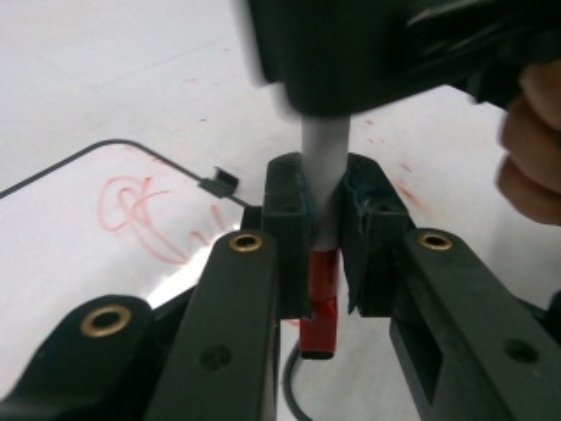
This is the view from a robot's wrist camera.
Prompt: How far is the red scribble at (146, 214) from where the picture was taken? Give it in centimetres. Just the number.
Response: 20

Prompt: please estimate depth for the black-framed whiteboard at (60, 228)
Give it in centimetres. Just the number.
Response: 18

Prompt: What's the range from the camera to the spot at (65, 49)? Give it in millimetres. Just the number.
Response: 303

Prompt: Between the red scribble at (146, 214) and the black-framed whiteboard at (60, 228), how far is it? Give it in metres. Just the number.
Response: 0.04

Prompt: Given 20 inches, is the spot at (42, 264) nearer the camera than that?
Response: yes

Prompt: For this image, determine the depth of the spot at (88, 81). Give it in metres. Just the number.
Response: 0.28

